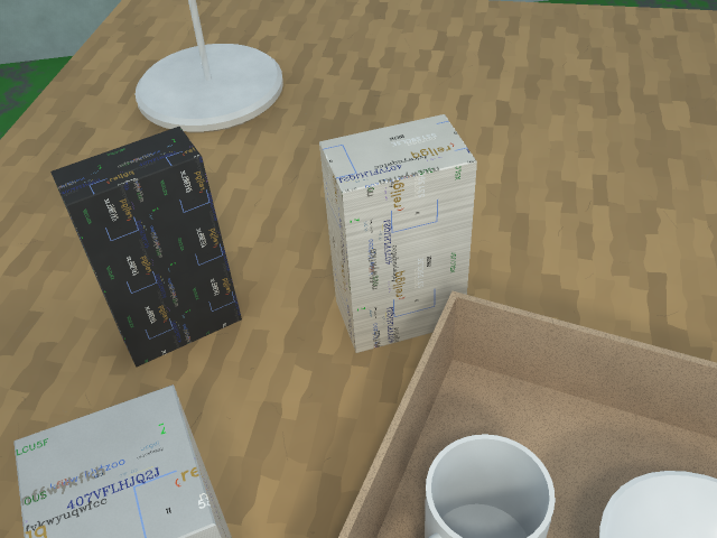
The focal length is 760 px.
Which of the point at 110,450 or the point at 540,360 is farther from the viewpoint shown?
the point at 540,360

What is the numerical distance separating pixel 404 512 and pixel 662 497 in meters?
0.16

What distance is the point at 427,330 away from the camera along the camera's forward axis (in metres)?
0.61

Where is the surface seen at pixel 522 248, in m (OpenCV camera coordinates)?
(0.146, -0.018, 0.678)

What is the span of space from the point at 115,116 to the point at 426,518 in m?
0.61

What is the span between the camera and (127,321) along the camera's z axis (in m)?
0.57

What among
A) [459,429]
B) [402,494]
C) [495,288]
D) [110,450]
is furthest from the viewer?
[495,288]

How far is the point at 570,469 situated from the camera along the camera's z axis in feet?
1.71

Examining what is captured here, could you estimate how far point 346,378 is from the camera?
58.8cm

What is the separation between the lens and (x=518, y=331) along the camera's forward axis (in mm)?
539

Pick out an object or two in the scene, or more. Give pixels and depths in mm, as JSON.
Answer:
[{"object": "box", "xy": [152, 241], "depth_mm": 536}]

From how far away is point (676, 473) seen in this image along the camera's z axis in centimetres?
43.0

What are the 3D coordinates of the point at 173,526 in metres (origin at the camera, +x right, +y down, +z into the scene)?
(-0.073, 0.102, 0.301)

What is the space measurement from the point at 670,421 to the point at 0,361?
51.9cm

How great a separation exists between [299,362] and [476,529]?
0.19m

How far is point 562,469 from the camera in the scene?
0.52 m

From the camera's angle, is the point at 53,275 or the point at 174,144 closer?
the point at 174,144

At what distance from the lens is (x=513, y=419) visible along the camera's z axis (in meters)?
0.55
